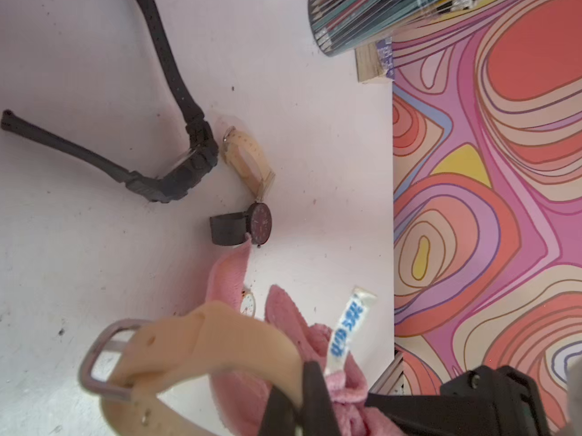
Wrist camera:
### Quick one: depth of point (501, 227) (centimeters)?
58.0

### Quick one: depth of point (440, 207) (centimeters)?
64.9

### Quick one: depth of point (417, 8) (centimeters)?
32.9

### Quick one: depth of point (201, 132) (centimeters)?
22.1

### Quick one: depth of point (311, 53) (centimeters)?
39.5

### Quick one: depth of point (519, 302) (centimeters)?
56.6

